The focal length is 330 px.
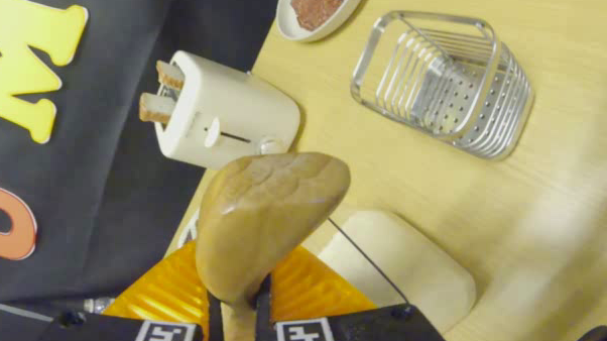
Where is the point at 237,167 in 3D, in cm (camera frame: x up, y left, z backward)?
(0.1, 1.8, -8.8)

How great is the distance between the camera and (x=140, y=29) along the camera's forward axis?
1.770ft

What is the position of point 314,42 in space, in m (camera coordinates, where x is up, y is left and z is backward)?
(0.212, -0.022, -0.448)

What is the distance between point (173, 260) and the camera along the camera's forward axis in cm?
11.8

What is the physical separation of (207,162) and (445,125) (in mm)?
281

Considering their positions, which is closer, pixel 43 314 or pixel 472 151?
pixel 472 151

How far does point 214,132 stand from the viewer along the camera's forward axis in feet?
1.174

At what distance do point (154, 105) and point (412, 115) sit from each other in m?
0.328

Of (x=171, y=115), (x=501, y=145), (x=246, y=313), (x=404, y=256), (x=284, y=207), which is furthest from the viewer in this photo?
(x=171, y=115)

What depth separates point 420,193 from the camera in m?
0.272

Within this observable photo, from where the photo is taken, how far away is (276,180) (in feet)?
0.273

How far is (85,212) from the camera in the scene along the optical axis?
667mm

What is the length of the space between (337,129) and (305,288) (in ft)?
0.952

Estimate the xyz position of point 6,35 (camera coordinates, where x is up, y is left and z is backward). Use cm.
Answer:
(29.9, 63.5, -41.3)

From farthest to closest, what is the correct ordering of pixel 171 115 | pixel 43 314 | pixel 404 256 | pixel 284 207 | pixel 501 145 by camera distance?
pixel 43 314
pixel 171 115
pixel 404 256
pixel 501 145
pixel 284 207

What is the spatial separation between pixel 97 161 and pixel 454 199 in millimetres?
706

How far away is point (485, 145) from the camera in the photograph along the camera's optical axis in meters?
0.215

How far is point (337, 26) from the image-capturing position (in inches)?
15.45

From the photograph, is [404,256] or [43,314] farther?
[43,314]

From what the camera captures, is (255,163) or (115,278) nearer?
(255,163)

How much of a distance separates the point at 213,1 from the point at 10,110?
55.5cm

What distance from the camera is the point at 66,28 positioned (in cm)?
47.2

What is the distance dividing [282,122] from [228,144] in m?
0.074
